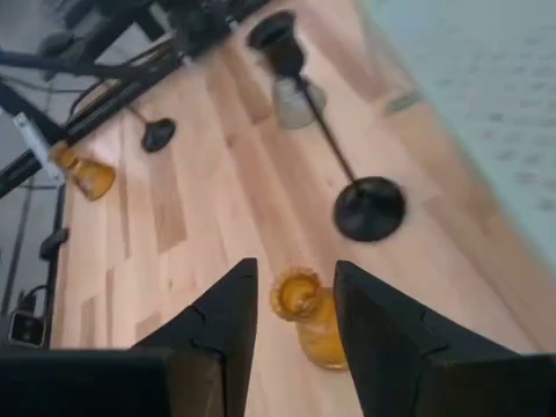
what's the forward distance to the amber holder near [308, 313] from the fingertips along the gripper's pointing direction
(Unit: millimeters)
Roughly 113 millimeters.
